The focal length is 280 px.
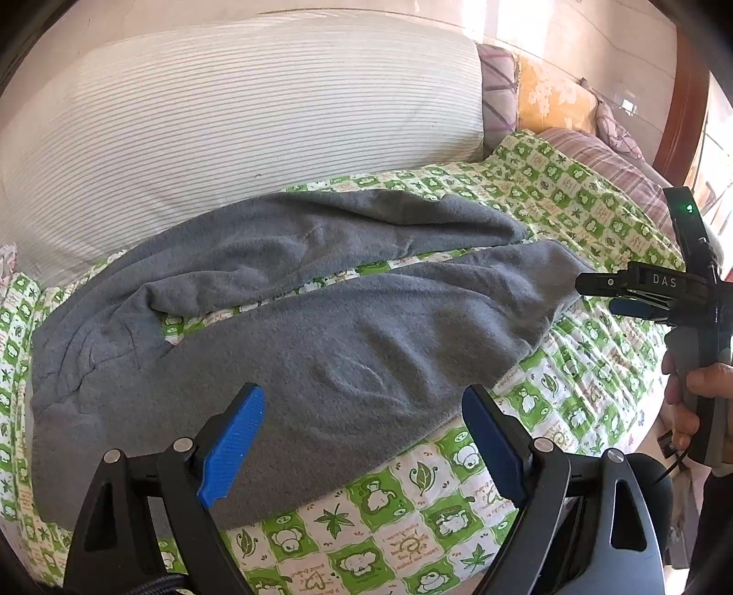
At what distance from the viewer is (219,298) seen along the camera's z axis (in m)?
0.292

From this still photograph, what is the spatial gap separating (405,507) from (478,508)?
0.057 metres

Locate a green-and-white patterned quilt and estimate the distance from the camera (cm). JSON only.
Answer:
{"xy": [412, 527], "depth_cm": 15.5}

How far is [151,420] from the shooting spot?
0.208 m

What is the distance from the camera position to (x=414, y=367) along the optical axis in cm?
23.9

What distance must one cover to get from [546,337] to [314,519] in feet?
0.913

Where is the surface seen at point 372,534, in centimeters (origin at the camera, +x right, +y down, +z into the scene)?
(0.5, 16.6, 15.3)

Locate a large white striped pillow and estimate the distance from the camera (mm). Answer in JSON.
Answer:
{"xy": [229, 124], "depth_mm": 340}

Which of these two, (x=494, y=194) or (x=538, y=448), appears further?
(x=494, y=194)

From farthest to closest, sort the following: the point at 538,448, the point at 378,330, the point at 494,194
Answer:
the point at 494,194
the point at 378,330
the point at 538,448

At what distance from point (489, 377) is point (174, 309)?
35.5 centimetres

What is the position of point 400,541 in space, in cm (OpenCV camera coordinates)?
(2.6, 17.1, 14.9)

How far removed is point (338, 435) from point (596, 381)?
27.1 centimetres

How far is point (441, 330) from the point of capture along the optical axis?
25.9cm

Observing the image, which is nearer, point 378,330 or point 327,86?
point 378,330

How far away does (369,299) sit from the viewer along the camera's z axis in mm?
282

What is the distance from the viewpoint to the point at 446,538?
0.146 meters

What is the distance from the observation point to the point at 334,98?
39.4 cm

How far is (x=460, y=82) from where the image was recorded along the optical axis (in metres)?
0.453
